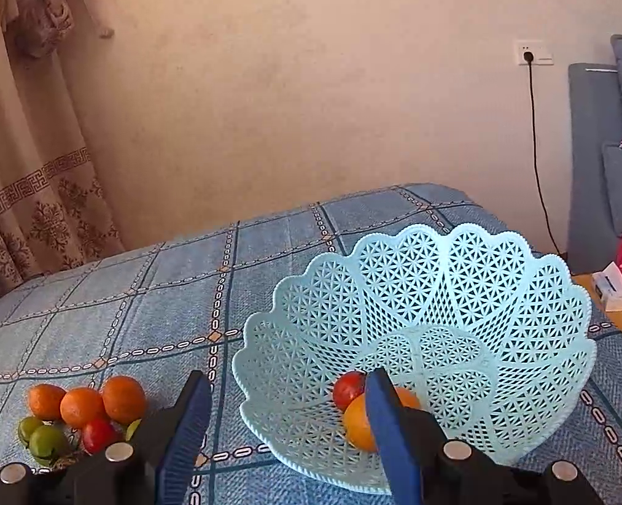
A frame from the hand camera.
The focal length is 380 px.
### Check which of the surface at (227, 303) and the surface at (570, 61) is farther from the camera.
The surface at (570, 61)

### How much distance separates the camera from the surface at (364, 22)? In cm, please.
101.1 centimeters

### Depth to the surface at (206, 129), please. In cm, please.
111.4 centimeters

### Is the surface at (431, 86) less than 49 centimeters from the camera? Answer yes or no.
No

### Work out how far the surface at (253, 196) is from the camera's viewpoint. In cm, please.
122.3 centimeters

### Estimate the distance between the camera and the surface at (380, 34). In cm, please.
103.1 centimeters

